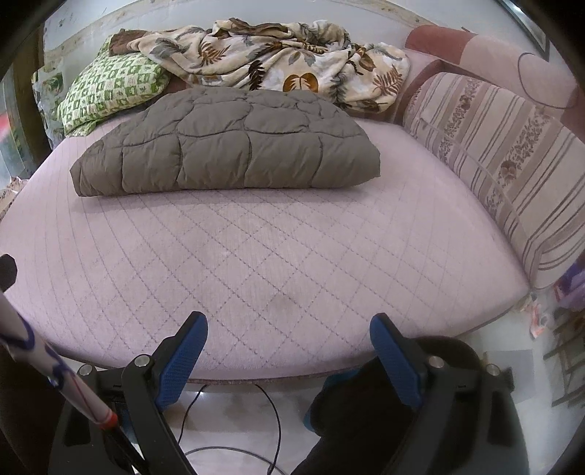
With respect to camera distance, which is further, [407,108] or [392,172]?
[407,108]

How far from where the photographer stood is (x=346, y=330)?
22.2 cm

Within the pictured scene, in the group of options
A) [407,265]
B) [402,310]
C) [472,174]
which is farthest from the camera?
[472,174]

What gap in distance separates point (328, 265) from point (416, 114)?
0.734 meters

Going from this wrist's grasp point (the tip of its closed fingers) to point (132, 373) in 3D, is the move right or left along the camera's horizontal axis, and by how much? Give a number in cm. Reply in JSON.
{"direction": "left", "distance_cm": 5.9}

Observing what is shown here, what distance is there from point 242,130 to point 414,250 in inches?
11.69

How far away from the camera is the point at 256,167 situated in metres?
0.286

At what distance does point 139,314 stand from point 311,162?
0.288 meters

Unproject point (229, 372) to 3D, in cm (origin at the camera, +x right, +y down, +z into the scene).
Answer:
(-5.9, 11.9, 19.5)

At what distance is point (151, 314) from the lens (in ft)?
0.655

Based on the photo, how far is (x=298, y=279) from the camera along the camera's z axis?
24.5cm

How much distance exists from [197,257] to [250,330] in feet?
0.343

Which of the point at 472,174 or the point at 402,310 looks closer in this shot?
the point at 402,310

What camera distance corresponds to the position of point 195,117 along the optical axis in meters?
0.269

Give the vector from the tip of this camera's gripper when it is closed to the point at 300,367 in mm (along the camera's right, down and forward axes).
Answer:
(11, 82, 81)

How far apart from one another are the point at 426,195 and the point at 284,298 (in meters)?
0.362

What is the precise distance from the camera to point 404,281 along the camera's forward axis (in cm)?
25.7

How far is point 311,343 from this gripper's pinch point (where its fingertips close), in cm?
10.3

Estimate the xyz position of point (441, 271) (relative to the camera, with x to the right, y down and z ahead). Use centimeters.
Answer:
(22.3, 2.7, 27.2)

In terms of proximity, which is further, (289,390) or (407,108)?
(407,108)

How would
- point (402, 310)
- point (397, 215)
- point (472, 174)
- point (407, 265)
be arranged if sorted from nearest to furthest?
point (402, 310) → point (407, 265) → point (397, 215) → point (472, 174)

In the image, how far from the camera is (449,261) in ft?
0.933

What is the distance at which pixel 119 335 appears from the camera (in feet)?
0.600

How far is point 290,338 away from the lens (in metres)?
0.212

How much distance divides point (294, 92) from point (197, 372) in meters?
0.553

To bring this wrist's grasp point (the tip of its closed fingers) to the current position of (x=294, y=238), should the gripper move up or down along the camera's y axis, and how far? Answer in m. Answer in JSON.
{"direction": "up", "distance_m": 0.054}

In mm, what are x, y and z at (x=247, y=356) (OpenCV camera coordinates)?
(-40, 101, 199)
